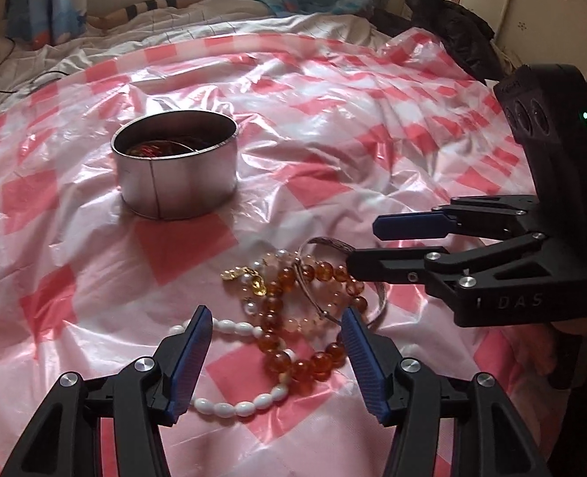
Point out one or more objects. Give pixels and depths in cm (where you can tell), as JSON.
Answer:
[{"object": "amber bead bracelet", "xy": [277, 344]}, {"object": "white bead bracelet", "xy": [230, 410]}, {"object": "pink checked plastic sheet", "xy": [54, 228], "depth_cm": 14.4}, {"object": "round metal tin", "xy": [174, 184], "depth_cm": 16.2}]

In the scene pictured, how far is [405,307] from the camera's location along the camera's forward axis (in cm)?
15.8

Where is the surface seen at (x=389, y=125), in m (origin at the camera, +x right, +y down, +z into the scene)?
(0.124, -0.145, 0.316)

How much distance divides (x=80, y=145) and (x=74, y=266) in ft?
0.44

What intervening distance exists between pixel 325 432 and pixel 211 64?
18.36 inches

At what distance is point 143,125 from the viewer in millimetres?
196

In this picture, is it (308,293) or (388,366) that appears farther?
(308,293)

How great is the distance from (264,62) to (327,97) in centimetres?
19.0

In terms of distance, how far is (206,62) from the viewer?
1.203 feet

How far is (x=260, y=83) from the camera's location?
37.6 cm

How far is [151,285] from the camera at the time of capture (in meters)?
0.14

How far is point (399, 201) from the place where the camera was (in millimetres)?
239

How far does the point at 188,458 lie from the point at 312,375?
7.8 cm

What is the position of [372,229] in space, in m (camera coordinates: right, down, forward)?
(0.061, -0.007, 0.206)

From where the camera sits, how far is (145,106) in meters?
0.26

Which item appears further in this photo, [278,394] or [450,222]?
[450,222]

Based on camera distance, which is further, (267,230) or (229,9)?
(229,9)

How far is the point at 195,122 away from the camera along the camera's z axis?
22.1 cm
